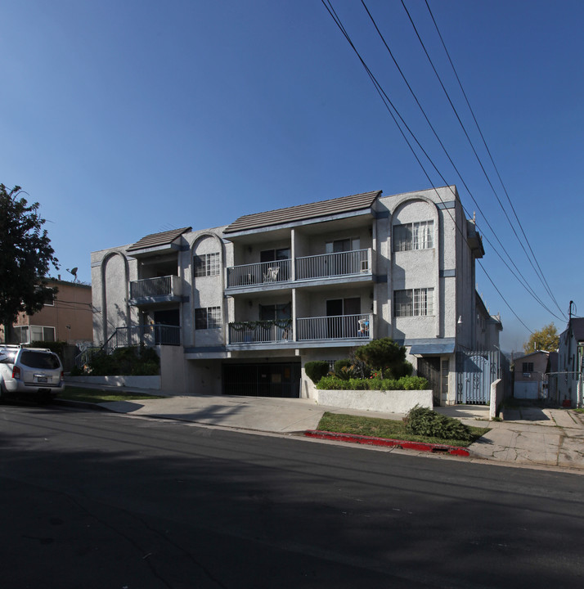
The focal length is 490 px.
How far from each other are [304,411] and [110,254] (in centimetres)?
1813

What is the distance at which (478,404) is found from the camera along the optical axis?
61.6ft

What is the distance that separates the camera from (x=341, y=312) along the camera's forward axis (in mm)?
22672

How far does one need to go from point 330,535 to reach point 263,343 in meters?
17.9

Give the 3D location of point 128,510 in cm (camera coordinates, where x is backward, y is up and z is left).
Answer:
(-548, -244, 185)

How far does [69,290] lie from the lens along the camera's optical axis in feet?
112

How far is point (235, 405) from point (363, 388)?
4706 millimetres

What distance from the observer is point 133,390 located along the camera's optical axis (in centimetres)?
1962

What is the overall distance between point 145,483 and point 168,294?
771 inches

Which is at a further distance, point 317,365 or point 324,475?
point 317,365

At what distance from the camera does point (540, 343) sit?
206 ft

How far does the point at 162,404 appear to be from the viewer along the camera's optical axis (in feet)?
51.7

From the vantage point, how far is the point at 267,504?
19.3 feet

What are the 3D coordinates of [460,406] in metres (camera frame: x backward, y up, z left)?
(-18.45, -4.23, -6.37)

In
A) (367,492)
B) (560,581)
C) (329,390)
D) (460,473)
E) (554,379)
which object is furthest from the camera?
(554,379)

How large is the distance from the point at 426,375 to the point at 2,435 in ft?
50.6

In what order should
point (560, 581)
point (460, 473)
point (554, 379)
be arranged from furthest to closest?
point (554, 379) > point (460, 473) > point (560, 581)

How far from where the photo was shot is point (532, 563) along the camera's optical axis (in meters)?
4.40

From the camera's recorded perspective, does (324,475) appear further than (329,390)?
No

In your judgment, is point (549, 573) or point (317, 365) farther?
point (317, 365)

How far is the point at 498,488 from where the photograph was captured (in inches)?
281

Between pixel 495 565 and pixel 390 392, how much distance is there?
41.0ft

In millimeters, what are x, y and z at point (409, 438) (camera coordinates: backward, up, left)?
(-11094, -3290, -2675)
